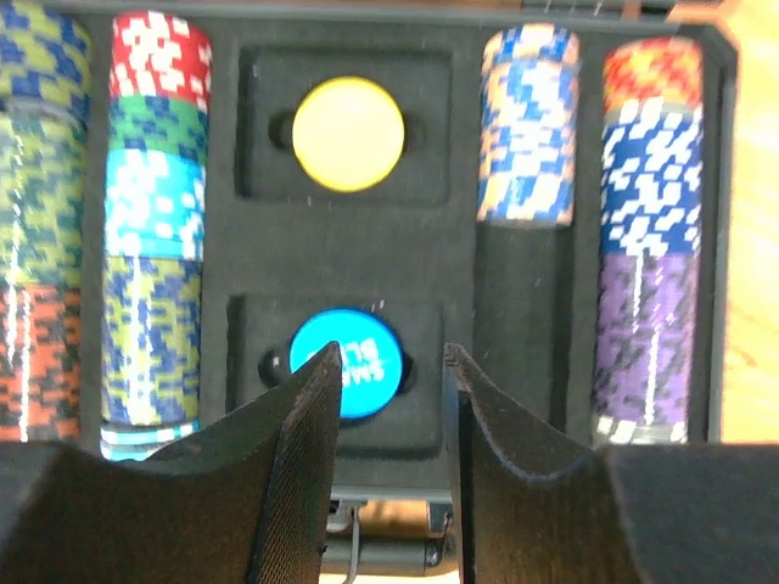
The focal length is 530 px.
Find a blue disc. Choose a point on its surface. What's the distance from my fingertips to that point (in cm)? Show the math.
Where the fingertips would meet: at (394, 358), depth ≈ 14.9 cm
Blue disc: at (346, 325), depth ≈ 22.7 cm
Forward = object depth − fingertip depth = 22.7 − 14.9 = 7.8 cm
Right of the fingertips ≈ -2.4 cm
Down from the fingertips ≈ -0.4 cm
Total distance = √(forward² + right² + down²) = √(7.8² + (-2.4)² + (-0.4)²) = 8.2 cm
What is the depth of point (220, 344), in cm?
22.0
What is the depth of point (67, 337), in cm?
21.5
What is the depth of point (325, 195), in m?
0.233
